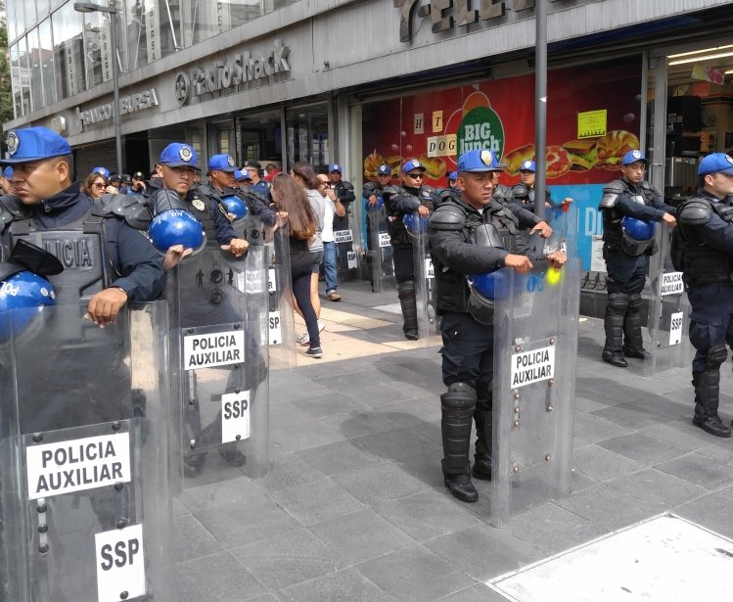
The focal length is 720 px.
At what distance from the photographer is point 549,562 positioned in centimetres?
351

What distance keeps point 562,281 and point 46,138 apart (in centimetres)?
271

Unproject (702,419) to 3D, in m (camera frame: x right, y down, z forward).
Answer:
(2.51, 0.88, 5.40)

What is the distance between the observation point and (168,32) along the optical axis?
19.7m

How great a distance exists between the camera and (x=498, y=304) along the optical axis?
3.72 meters

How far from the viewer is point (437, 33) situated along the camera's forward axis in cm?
1079

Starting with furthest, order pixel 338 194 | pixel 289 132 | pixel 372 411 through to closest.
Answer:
1. pixel 289 132
2. pixel 338 194
3. pixel 372 411

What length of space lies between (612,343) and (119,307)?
5.73 metres

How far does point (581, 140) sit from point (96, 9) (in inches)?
511

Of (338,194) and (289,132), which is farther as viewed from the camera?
(289,132)

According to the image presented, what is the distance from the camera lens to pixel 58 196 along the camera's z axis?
3043 mm

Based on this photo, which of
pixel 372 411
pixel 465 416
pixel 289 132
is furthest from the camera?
pixel 289 132

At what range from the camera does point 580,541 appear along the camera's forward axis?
3719mm

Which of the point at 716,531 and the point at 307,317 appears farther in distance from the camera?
the point at 307,317

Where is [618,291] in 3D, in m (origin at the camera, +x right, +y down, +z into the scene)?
(2.54, -0.10, 7.27)

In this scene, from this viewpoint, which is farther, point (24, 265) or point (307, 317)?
point (307, 317)

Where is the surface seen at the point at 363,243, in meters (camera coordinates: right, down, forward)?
(-0.06, -1.14, 14.26)

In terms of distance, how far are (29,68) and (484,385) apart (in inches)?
1339

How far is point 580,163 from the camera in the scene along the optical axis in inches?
395

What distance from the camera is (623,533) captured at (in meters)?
3.80

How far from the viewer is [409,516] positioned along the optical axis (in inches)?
158

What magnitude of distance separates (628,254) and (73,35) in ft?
84.9

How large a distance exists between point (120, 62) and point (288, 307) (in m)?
19.7
